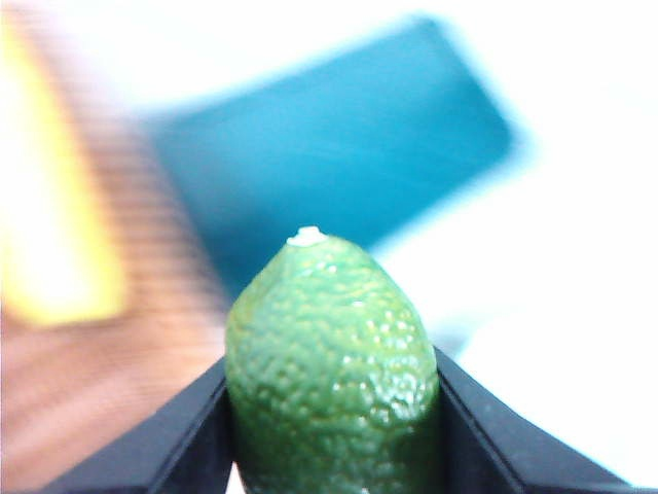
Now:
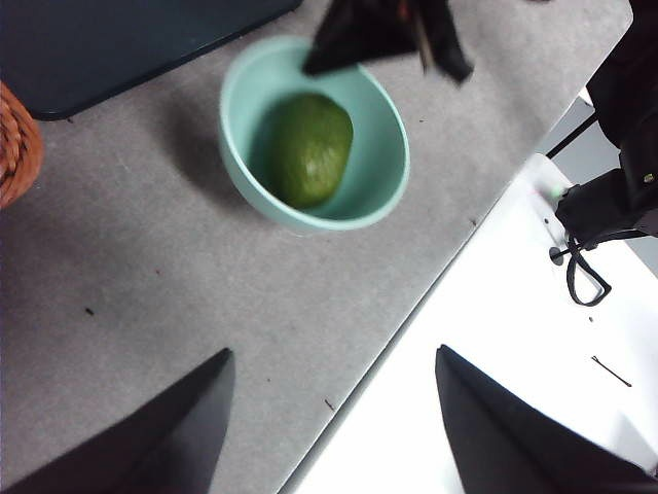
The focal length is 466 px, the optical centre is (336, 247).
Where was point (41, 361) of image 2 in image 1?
out of view
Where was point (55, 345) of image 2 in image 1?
out of view
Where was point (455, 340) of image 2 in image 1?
out of view
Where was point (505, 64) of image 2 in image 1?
out of view
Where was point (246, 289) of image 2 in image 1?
out of view
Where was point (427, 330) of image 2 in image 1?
out of view
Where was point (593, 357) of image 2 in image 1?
out of view
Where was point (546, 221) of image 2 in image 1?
out of view
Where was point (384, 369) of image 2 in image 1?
out of view
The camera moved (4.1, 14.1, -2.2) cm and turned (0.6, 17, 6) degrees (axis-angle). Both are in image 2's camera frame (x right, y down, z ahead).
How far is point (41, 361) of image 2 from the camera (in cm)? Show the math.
Same point in image 1: out of view, so can't triangulate
Depth ≈ 24.9 cm
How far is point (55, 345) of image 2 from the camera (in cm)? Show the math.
Same point in image 1: out of view, so can't triangulate
Depth ≈ 25.4 cm
